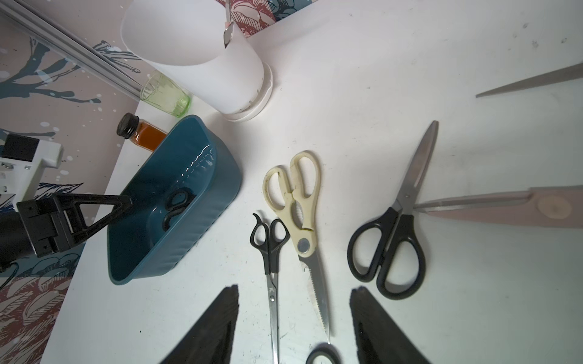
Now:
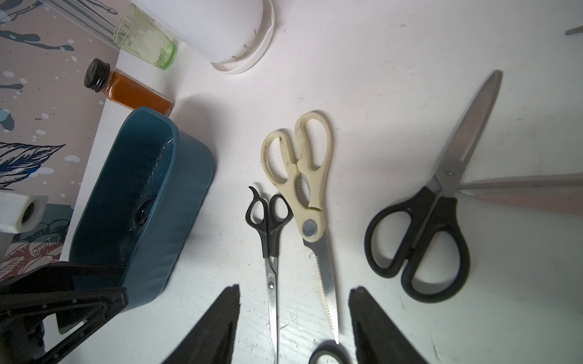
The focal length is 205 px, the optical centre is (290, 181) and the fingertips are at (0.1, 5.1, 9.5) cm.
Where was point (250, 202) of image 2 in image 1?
[254, 227]
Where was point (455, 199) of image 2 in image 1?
[412, 216]
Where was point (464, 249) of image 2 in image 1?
[421, 255]
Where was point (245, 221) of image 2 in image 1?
[249, 244]
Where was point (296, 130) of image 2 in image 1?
[291, 166]
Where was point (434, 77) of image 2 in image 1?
[392, 125]
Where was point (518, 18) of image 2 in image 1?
[445, 84]
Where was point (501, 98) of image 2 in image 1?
[439, 140]
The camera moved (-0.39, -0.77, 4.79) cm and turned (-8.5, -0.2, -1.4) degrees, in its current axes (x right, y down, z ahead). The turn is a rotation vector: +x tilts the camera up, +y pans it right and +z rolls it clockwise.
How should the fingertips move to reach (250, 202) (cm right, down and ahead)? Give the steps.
Same point in image 1: (254, 227)
Lens distortion: small
Corrected for the turn = (254, 227) rotated by (8.5, 0.2, 1.4) degrees = (255, 195)
Disparity in y = 195 − 202 = -7 px, too small to triangulate
Depth by eye ≈ 22.9 cm
Right of the camera = (x − centre x) × depth ÷ focal length = (250 − 290) × 22.9 ÷ 205 = -4.5 cm
Down from the camera = (y − centre y) × depth ÷ focal length = (202 − 181) × 22.9 ÷ 205 = 2.3 cm
From the fingertips = (right, down, depth) − fingertips = (-4.5, 2.3, 22.9) − (0.1, 5.1, 9.5) = (-4.6, -2.8, 13.4) cm
Is that point where the fingertips would close? no
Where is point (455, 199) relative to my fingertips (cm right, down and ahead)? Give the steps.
Same point in image 1: (412, 216)
Lens distortion: small
Corrected for the turn = (412, 216) rotated by (8.5, 0.2, 1.4) degrees = (411, 188)
Disparity in x = 411 − 455 = -44 px
Pixels from centre = 411 − 290 = 121 px
Depth = (focal length × move right − pixels from centre × move ahead) ÷ disparity = (205 × (-0.39) − 121 × 4.79) ÷ (-44) = (-79.95 − 579.59) ÷ (-44) = -659.54 ÷ (-44) = 15.0 cm
Right of the camera = (x − centre x) × depth ÷ focal length = (455 − 290) × 15.0 ÷ 205 = 12.1 cm
Down from the camera = (y − centre y) × depth ÷ focal length = (199 − 181) × 15.0 ÷ 205 = 1.3 cm
From the fingertips = (right, down, depth) − fingertips = (12.1, 1.3, 15.0) − (0.1, 5.1, 9.5) = (12.0, -3.8, 5.5) cm
Is that point where the fingertips would close? no
